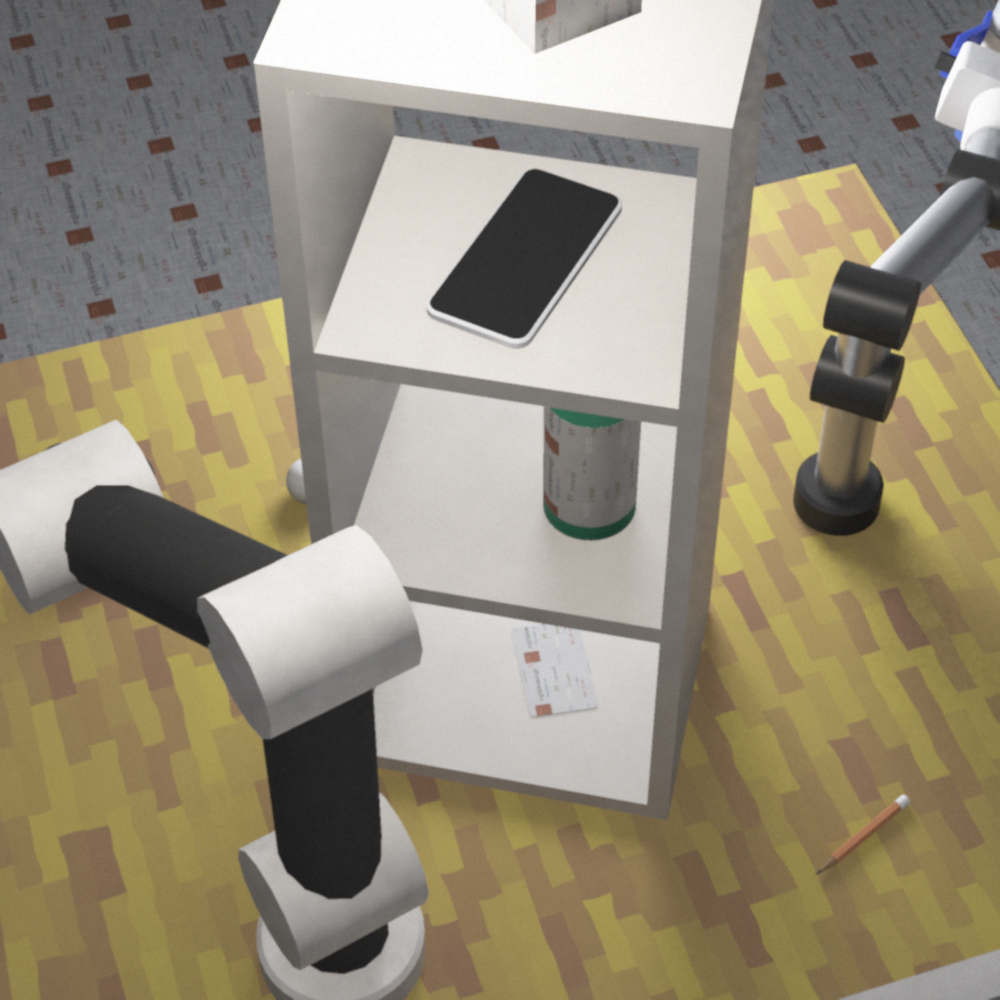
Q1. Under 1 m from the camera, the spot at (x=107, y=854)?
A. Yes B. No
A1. B

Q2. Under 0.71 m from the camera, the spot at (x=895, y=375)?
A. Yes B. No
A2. B

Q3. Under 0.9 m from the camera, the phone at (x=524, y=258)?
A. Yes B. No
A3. B

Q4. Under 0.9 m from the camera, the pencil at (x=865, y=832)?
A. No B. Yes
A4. A

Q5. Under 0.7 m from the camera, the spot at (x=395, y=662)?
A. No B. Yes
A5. A

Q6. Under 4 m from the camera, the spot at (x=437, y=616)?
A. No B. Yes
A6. B

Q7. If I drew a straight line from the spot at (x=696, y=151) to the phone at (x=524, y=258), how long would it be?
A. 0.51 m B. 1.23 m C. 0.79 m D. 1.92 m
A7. D

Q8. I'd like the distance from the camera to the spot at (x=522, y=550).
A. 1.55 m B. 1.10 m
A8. A

